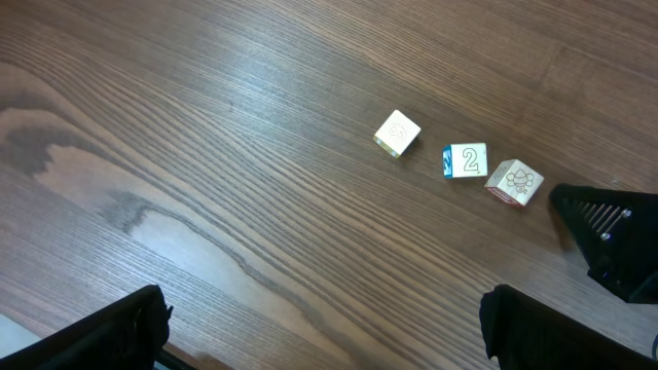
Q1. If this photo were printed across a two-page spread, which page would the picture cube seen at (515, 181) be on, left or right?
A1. right

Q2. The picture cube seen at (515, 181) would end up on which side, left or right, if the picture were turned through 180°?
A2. left

